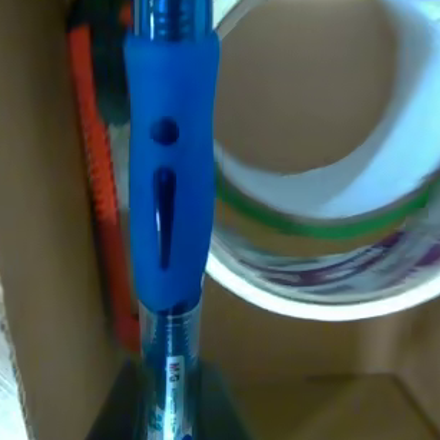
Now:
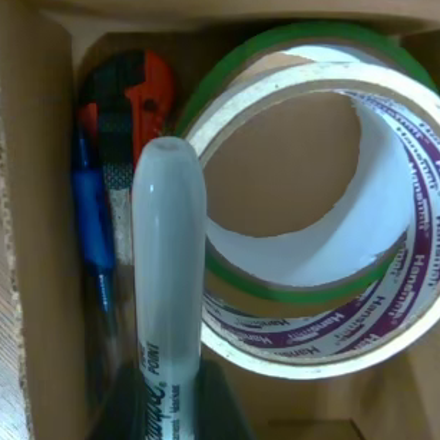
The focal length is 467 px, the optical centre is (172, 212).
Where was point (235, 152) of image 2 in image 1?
[251, 78]
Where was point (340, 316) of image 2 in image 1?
[379, 250]
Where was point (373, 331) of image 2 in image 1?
[419, 264]
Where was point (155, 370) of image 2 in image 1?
moved
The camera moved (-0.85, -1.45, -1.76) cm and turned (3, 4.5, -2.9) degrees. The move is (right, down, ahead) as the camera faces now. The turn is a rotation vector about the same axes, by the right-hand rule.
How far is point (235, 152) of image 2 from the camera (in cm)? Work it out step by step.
Match in image 1: (251, 78)
Lens distortion: small
Without the rotation = (251, 78) rotated by (-3, -4.5, 2.9) degrees = (219, 108)
Parallax in y = 108 - 152 = -44 px
Pixels from centre = 108 - 212 = -104 px
Depth = (focal length * move down - pixels from centre * move ahead) / parallax = (467 * (-1.45) - (-104) * (-1.76)) / (-44) = (-677.15 - 183.04) / (-44) = -860.19 / (-44) = 19.5 cm
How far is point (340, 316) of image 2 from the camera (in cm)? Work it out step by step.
Match in image 1: (379, 250)
Lens distortion: small
Without the rotation = (379, 250) rotated by (-3, -4.5, 2.9) degrees = (335, 282)
Parallax in y = 282 - 316 = -34 px
Pixels from centre = 282 - 212 = 70 px
Depth = (focal length * move down - pixels from centre * move ahead) / parallax = (467 * (-1.45) - 70 * (-1.76)) / (-34) = (-677.15 - (-123.2)) / (-34) = -553.95 / (-34) = 16.3 cm
